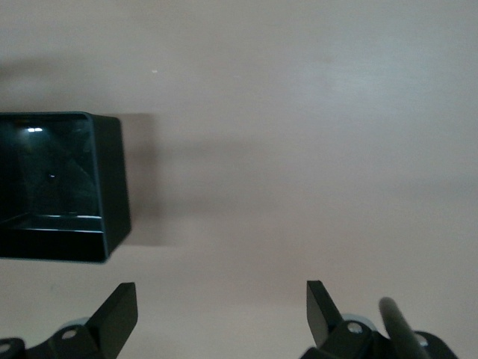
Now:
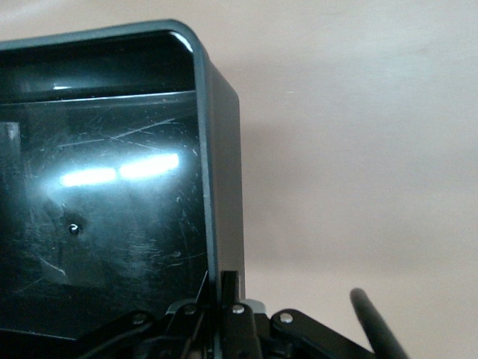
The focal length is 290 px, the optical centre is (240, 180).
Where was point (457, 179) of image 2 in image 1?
[346, 151]
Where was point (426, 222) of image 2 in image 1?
[324, 181]
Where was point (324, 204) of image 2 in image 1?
[254, 161]
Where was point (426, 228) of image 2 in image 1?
[323, 186]
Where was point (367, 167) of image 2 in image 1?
[286, 136]
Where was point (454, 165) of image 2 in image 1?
[345, 141]
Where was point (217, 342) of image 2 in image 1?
on the gripper
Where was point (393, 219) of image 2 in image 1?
[301, 177]
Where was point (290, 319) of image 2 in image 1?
on the gripper
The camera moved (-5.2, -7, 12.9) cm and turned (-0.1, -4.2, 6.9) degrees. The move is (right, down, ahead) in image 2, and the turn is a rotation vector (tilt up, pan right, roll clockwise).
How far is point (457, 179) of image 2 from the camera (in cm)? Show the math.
Match in image 1: (346, 151)
Lens distortion: small
Without the rotation = (346, 151) rotated by (0.1, 4.2, -6.9) degrees = (366, 135)
Disparity in x = 366 - 457 = -91 px
Pixels from centre = 366 - 240 = 126 px
Depth = (focal length * move right - pixels from centre * move ahead) / disparity = (290 * (-5.2) - 126 * 12.9) / (-91) = (-1508 - 1625.4) / (-91) = -3133.4 / (-91) = 34.4 cm
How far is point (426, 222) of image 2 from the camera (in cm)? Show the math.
Match in image 1: (324, 181)
Lens distortion: small
Without the rotation = (324, 181) rotated by (0.1, 4.2, -6.9) degrees = (347, 169)
Disparity in x = 347 - 426 = -79 px
Pixels from centre = 347 - 240 = 107 px
Depth = (focal length * move right - pixels from centre * move ahead) / disparity = (290 * (-5.2) - 107 * 12.9) / (-79) = (-1508 - 1380.3) / (-79) = -2888.3 / (-79) = 36.6 cm
